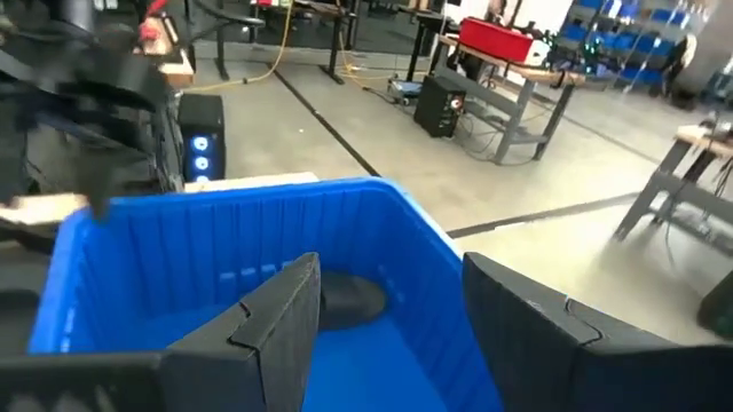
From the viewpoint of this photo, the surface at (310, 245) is 24.2 inches away.
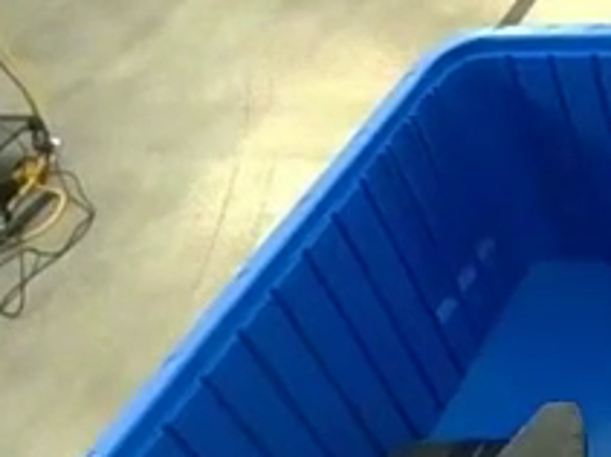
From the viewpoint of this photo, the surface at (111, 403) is 92.3 inches away.
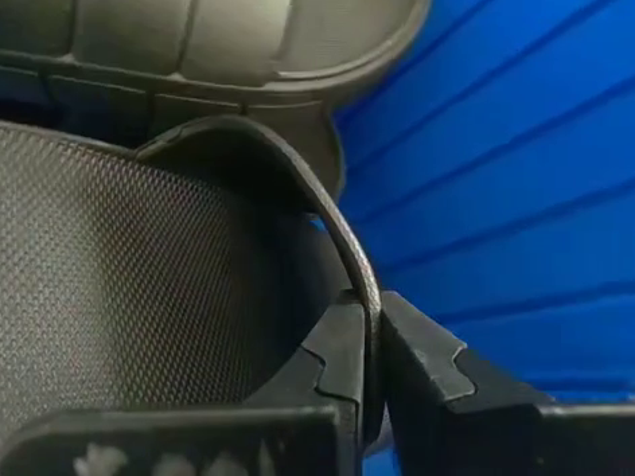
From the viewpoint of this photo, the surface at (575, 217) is 6.4 inches away.
